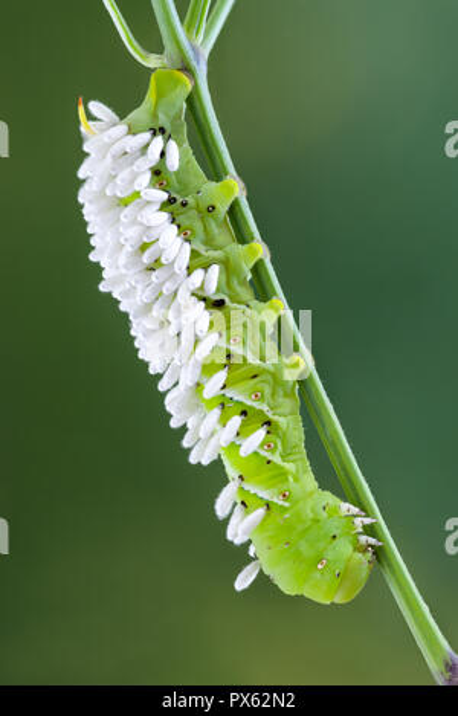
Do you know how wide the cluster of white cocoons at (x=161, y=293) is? Maybe 0.012 m.
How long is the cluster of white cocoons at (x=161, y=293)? About 0.057 m.
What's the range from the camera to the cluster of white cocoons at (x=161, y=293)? 0.147 m, roughly.
